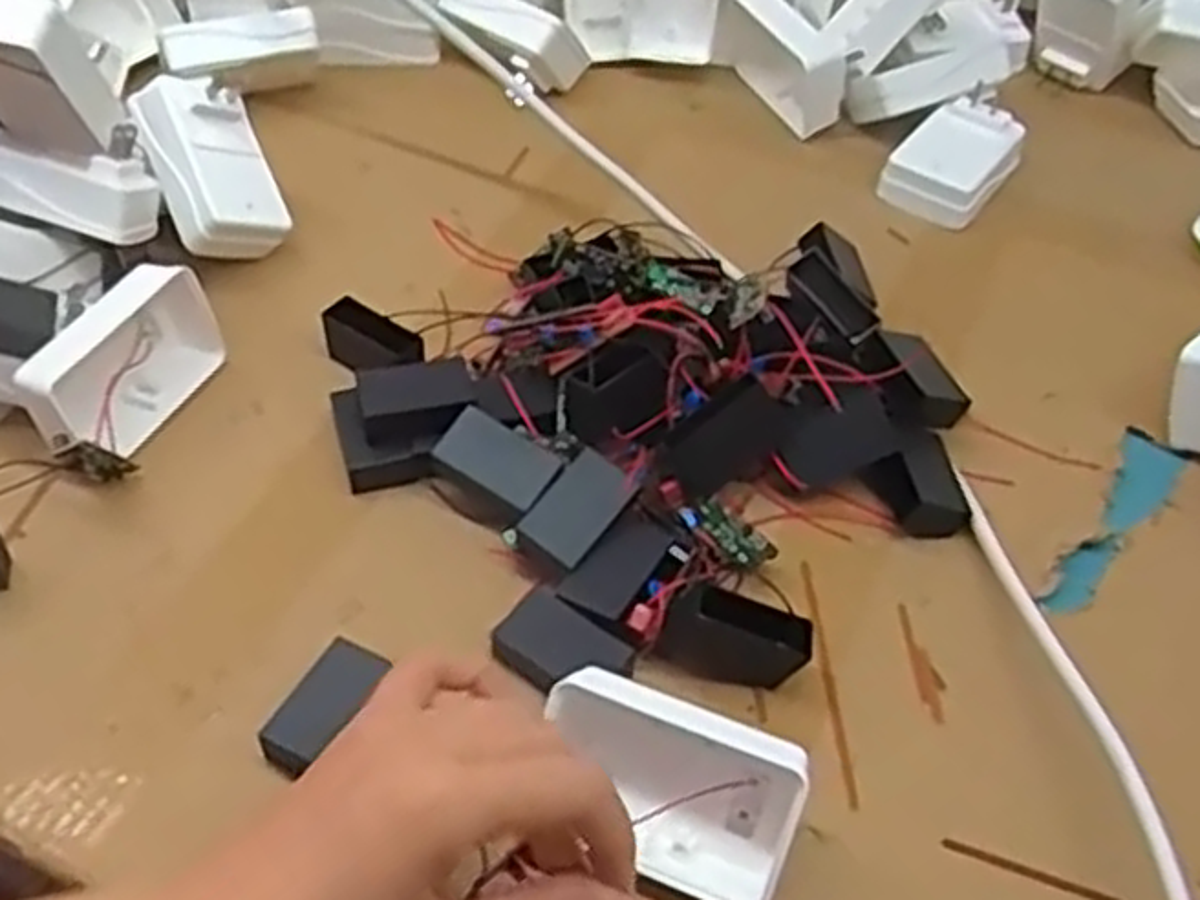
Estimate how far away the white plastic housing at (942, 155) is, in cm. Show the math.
Edges: (999, 107), (910, 214)
Real span: about 7.9 cm
Span in the image = sqrt((999 - 910)^2 + (214 - 107)^2) = 139 px
Focal length: about 1210 px
Distance from the camera = focal length * real span / span in the image = 1210 * 7.9 / 139 = 68.8 cm
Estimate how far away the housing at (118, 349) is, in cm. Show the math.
Edges: (41, 436), (207, 295)
Real span: about 9.5 cm
Span in the image = sqrt((207 - 41)^2 + (436 - 295)^2) = 218 px
Distance from the camera = focal length * real span / span in the image = 1210 * 9.5 / 218 = 52.7 cm
